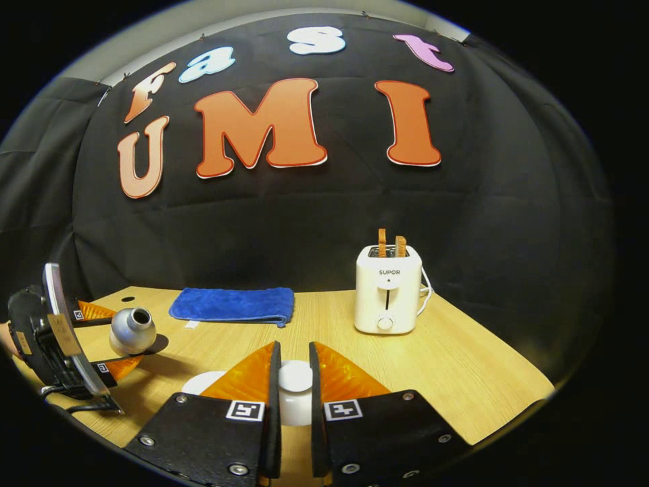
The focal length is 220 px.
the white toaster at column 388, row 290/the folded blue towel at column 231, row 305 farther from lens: The folded blue towel
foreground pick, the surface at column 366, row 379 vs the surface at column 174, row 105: The surface at column 366, row 379
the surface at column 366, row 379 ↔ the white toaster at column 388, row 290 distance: 283 millimeters
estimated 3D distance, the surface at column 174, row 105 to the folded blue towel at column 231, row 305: 790 millimeters
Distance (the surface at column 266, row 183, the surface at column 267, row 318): 389 millimeters
